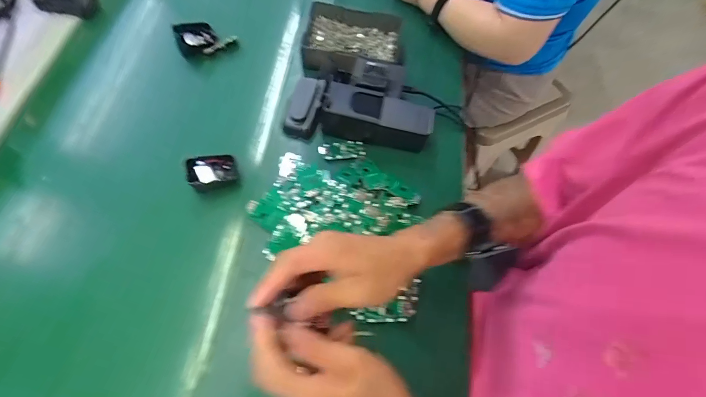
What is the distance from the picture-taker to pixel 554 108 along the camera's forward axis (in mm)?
905

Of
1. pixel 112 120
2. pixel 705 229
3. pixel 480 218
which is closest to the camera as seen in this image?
pixel 705 229

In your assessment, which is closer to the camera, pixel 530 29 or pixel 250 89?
pixel 530 29

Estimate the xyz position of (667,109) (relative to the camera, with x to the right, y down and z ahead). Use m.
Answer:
(0.237, -0.068, 0.272)

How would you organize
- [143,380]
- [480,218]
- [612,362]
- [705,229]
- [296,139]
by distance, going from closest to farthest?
[705,229] < [612,362] < [480,218] < [296,139] < [143,380]

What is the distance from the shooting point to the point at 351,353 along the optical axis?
275mm

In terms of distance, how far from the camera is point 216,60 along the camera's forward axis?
2.002 ft

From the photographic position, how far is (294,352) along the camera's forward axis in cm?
26.4

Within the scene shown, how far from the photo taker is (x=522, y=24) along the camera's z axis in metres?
0.554

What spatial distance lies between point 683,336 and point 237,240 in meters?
0.422

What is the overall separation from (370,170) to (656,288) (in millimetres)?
342

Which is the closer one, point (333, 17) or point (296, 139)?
point (296, 139)

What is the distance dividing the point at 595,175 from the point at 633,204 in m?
0.068

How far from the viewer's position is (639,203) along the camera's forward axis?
253mm

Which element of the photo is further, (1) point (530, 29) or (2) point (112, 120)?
(2) point (112, 120)

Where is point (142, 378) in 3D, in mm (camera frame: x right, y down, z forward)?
(-415, 353, 678)

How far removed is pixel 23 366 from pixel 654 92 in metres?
0.891

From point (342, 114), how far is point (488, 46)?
298mm

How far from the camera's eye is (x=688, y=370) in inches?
7.38

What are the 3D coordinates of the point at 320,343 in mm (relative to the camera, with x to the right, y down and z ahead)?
(-26, 113, 272)

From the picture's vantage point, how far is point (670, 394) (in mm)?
194

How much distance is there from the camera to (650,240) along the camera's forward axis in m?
0.233

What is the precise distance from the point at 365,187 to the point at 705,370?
1.181 feet
